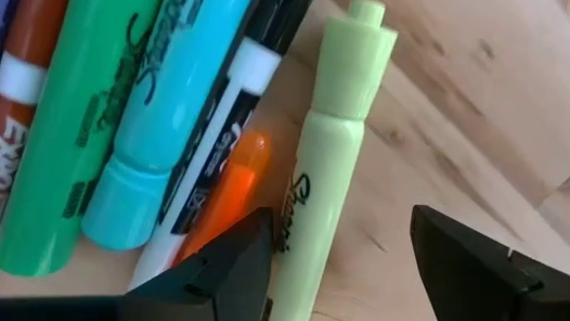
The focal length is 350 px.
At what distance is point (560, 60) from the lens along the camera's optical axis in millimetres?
101

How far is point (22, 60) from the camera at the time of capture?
87 mm

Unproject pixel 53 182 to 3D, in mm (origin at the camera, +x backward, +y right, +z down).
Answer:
(-93, -58, 6)

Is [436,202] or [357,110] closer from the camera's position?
[357,110]

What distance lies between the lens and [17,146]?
95 millimetres

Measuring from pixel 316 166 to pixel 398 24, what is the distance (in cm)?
4.6

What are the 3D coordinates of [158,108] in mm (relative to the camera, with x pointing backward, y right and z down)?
(-87, -30, -12)

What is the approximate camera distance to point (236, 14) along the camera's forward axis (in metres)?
0.082

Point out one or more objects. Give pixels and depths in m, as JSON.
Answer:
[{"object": "pale yellow-green marker", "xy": [323, 171], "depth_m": 0.097}, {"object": "orange marker", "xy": [224, 187], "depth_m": 0.102}]

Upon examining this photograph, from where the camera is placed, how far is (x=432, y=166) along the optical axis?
112 millimetres

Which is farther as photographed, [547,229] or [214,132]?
[547,229]

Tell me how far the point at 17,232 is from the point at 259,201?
0.064m

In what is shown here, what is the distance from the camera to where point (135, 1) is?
80 mm

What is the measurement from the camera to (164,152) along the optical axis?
92 mm

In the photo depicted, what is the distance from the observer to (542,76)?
103 millimetres

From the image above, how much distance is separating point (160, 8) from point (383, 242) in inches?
3.86

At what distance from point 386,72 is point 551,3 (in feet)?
0.168
